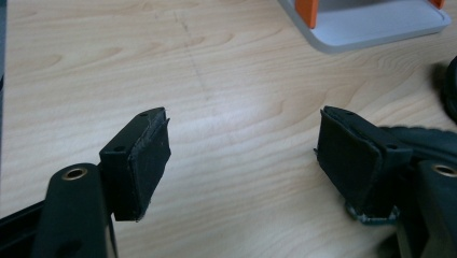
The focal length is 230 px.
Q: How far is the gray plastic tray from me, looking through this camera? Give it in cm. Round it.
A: approx. 29 cm
